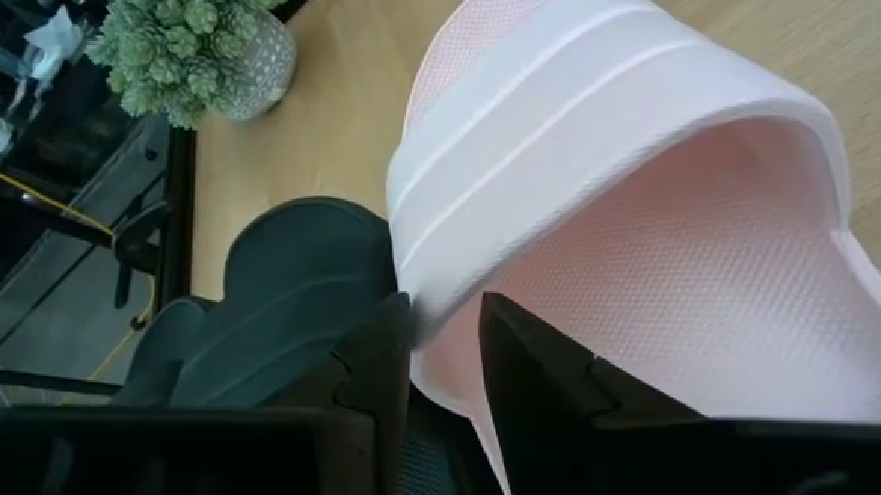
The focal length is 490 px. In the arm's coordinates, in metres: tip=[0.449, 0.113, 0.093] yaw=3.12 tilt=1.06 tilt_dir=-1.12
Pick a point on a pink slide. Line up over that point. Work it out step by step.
Pink slide: pixel (641, 130)
Spot straight below the gripper: (448, 313)
Gap right in the image ≈ 0.050 m
Gap up in the image ≈ 0.017 m
Image right, in the arm's axes = (cos(yaw), sin(yaw)) = (cos(3.12), sin(3.12)) = (-1.000, 0.022)
Image up, in the arm's axes = (-sin(yaw), cos(yaw)) = (-0.022, -1.000)
Move = gap right × image right + gap up × image up = 0.050 × (-1.000, 0.022) + 0.017 × (-0.022, -1.000) = (-0.050, -0.016) m
New position = tip + move = (0.449, 0.113) + (-0.050, -0.016) = (0.399, 0.097) m
Length of the move = √((-0.050)² + (-0.016)²) = 0.052 m
Lined up to begin with (within 0.02 m)? 0.052 ≥ 0.02, so no
